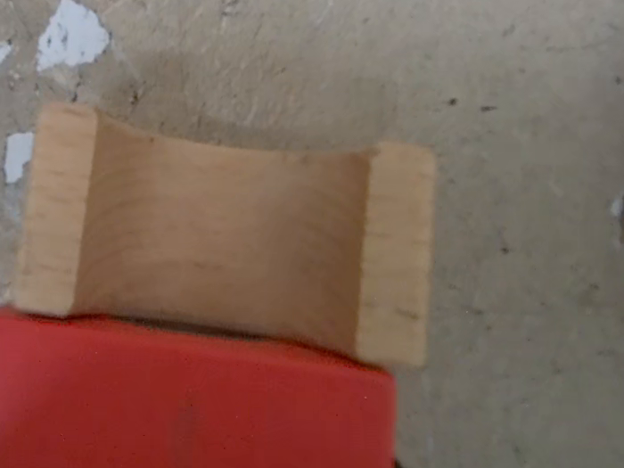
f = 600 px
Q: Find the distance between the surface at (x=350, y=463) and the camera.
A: approx. 8.9 cm
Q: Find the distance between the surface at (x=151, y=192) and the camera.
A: approx. 10.0 cm
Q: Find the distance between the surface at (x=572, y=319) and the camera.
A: approx. 12.9 cm
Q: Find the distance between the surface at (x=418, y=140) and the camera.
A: approx. 12.5 cm
